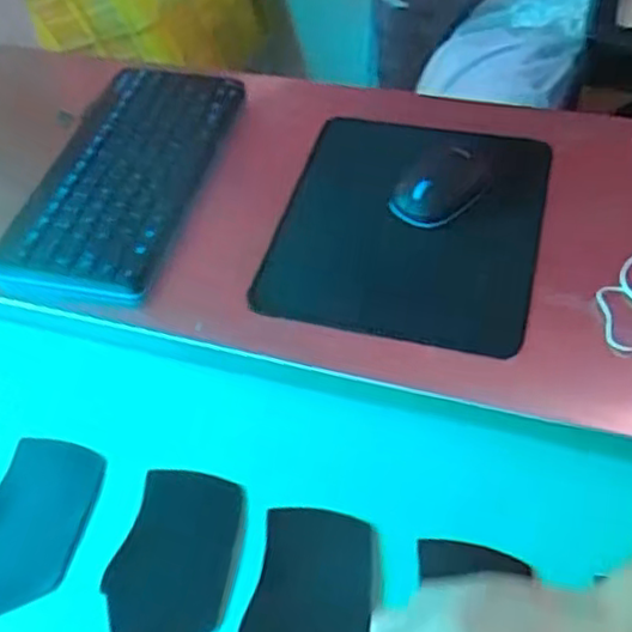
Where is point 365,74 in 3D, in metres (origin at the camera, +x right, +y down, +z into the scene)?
(0.122, -0.596, 1.902)

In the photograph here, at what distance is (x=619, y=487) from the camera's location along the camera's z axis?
51.1cm

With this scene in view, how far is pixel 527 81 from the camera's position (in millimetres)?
1268

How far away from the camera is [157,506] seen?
0.513 m

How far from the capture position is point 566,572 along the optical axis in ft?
1.673

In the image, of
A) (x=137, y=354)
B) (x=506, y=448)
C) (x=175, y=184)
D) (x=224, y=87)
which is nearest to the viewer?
(x=506, y=448)

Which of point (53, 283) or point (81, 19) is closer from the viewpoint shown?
point (53, 283)

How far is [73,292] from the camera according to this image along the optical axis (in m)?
0.606

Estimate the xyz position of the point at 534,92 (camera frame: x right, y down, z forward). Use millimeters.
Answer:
(349, -357, 1237)

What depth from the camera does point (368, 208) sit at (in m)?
0.634

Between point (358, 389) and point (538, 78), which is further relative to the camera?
point (538, 78)

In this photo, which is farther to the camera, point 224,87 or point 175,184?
point 224,87

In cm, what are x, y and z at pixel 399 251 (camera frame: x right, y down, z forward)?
(6.8, -5.2, 62.6)

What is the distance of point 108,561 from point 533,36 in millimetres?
1203

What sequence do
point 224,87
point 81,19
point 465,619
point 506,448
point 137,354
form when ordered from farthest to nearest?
1. point 81,19
2. point 224,87
3. point 137,354
4. point 506,448
5. point 465,619

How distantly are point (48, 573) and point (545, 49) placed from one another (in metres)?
1.164

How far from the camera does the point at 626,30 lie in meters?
1.050

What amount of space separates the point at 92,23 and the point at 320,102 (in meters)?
0.911

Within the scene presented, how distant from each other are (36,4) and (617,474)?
141.4 centimetres

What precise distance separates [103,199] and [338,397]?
0.897ft

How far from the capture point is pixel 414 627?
1.232ft

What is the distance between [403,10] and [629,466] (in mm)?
1281

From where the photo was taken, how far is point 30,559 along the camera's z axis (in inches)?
19.60
